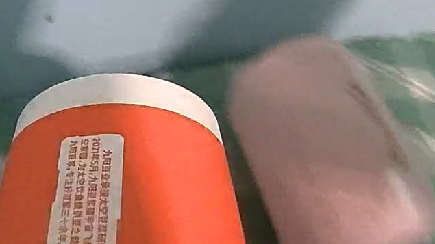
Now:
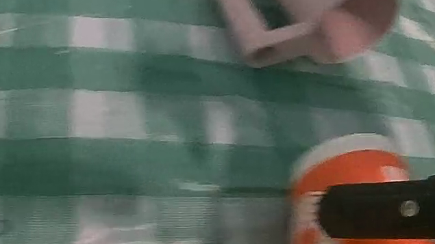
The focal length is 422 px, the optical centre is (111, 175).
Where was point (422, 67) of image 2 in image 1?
out of view
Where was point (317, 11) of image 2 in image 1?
out of view
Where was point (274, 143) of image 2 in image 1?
out of view
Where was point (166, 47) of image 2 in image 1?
out of view
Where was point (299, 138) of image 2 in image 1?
out of view
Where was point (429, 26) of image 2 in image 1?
out of view
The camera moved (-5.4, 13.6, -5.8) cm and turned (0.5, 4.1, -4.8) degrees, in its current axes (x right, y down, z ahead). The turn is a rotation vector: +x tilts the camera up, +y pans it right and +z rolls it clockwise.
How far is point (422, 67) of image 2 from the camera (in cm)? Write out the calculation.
Match in image 1: out of view, so can't triangulate
Estimated depth ≈ 26.5 cm
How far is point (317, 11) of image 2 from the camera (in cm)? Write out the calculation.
Match in image 1: out of view, so can't triangulate
Estimated depth ≈ 20.5 cm
